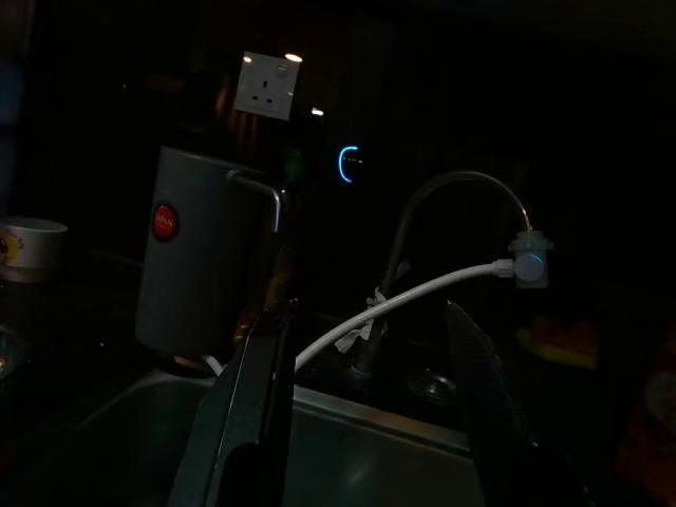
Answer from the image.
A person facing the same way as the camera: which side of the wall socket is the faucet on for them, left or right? Right.
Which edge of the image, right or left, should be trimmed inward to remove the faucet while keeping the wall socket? Right.
